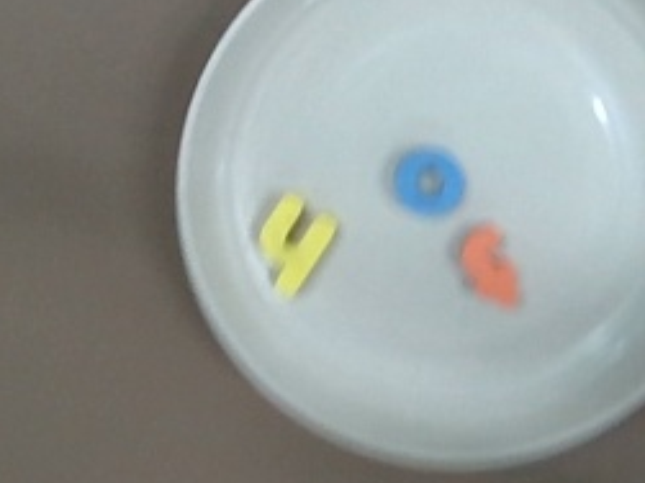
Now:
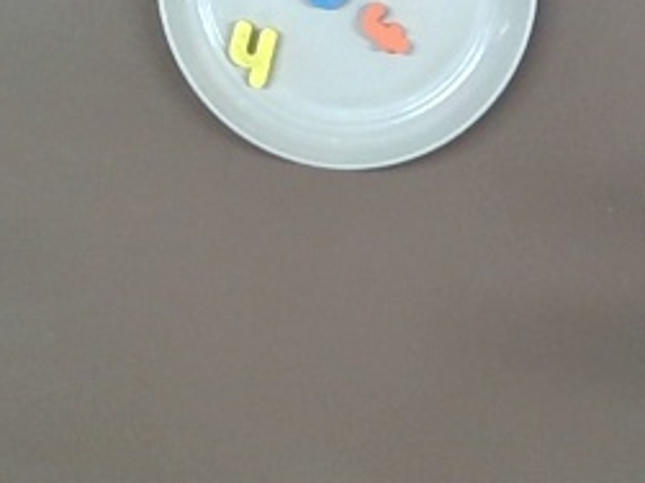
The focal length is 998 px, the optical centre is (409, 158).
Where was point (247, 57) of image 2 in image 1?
[284, 249]
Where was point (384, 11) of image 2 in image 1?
[497, 240]
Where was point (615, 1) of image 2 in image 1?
out of view
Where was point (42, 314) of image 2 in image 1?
out of view
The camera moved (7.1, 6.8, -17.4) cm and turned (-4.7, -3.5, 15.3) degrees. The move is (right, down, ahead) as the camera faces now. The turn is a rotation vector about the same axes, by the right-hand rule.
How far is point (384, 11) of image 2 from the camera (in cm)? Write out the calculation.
In image 1: (497, 240)
Lens distortion: small
Corrected for the turn = (497, 240) rotated by (4.7, 3.5, -15.3) degrees = (566, 125)
Parallax in x = 566 - 384 = 182 px
Pixels from centre = 566 - 409 = 157 px
Depth = (focal length * move right - pixels from centre * move ahead) / parallax = (998 * 7.1 - 157 * (-17.4)) / 182 = (7085.8 - (-2731.8)) / 182 = 9817.6 / 182 = 53.9 cm
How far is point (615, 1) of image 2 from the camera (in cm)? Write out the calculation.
In image 1: out of view, so can't triangulate
Estimated depth ~ 54.5 cm
